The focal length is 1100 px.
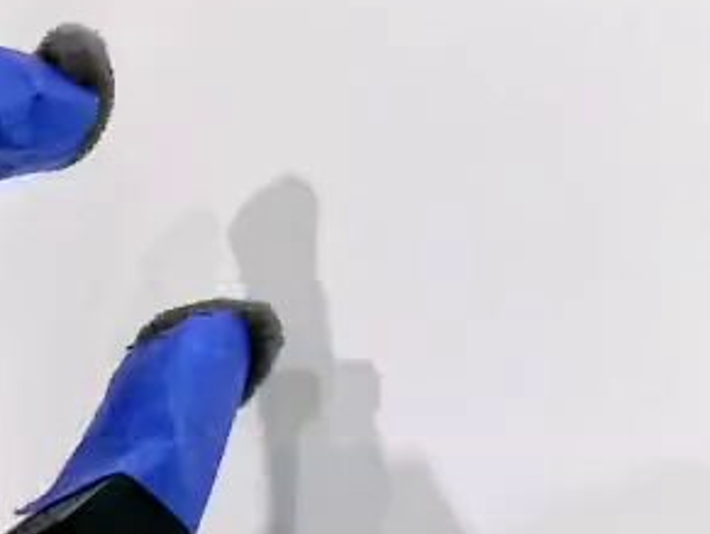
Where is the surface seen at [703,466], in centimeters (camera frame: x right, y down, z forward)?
(4.3, 2.5, 14.1)

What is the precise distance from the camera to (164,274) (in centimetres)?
19.6

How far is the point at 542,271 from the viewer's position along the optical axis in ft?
0.51

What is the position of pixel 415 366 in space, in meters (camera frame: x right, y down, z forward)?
(0.009, 0.015, 0.166)

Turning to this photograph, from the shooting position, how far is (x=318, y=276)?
0.18 metres

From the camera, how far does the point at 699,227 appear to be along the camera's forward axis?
14.0 cm

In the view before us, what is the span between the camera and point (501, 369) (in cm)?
15.7

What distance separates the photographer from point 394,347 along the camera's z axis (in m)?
0.17

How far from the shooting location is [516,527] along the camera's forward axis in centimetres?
15.6

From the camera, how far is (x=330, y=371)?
0.17 m

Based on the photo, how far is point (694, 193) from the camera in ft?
0.46

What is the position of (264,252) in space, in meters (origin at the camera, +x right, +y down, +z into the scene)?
(-0.015, -0.002, 0.183)

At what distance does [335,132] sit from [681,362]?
0.212 feet
